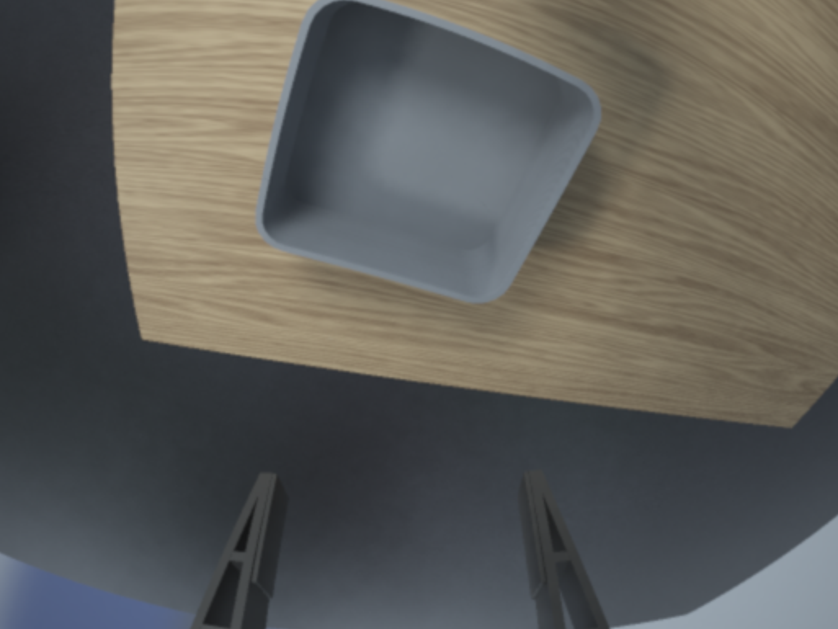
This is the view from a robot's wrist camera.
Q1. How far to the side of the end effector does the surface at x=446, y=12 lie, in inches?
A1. 1.0 inches right.

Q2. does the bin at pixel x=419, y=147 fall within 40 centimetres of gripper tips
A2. Yes.

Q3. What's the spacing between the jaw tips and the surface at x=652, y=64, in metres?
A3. Roughly 0.346 metres.

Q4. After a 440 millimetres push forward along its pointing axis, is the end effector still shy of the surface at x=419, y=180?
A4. No.

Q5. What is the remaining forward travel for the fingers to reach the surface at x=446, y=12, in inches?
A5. Roughly 10.7 inches.

